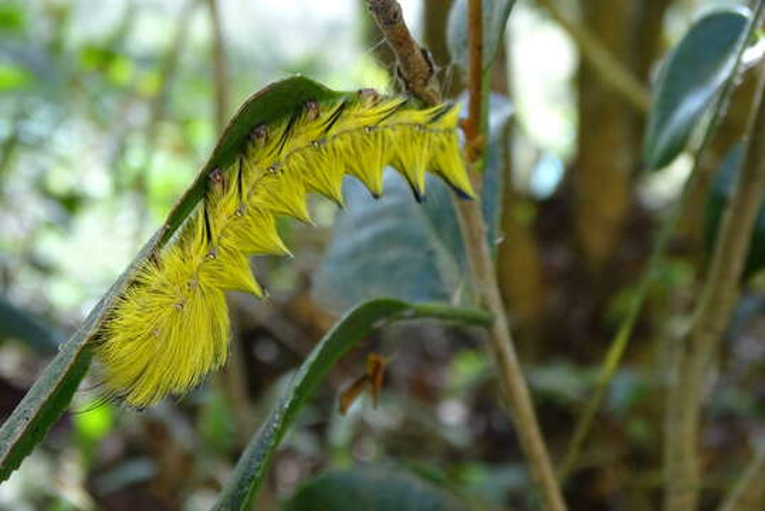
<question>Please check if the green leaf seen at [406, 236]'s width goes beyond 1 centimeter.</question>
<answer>yes</answer>
